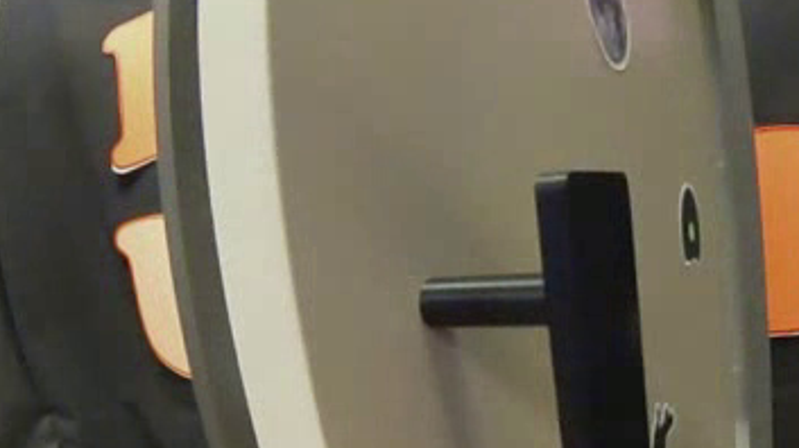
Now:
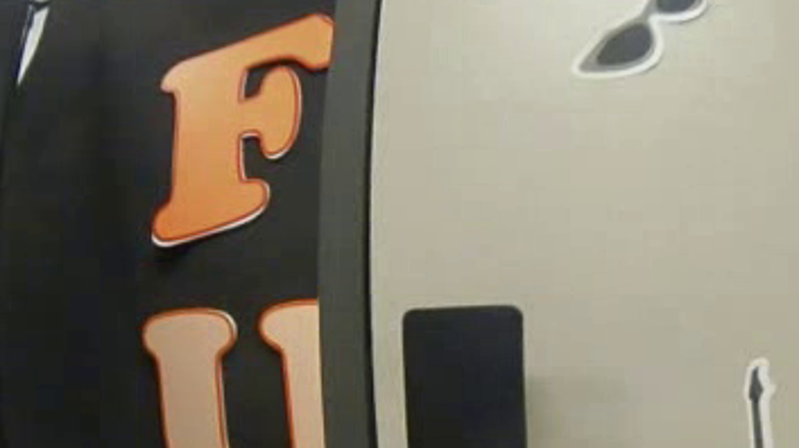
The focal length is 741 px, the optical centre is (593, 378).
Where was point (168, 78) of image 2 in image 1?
[108, 41]
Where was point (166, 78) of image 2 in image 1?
[106, 41]
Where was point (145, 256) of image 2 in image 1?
[109, 182]
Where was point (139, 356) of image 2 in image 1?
[114, 258]
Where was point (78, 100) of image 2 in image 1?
[37, 66]
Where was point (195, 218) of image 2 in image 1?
[137, 145]
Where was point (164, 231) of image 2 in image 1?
[120, 162]
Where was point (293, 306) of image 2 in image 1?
hidden
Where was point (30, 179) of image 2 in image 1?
out of view
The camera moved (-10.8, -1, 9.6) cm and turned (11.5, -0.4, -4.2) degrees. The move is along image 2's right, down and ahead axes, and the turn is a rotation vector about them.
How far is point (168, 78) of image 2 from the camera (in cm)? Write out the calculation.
Same point in image 1: (108, 41)
Lens distortion: too large to triangulate
Depth by eye: about 83.2 cm
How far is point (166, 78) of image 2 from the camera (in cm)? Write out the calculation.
Same point in image 1: (106, 41)
Lens distortion: too large to triangulate
Depth by eye: about 83.2 cm
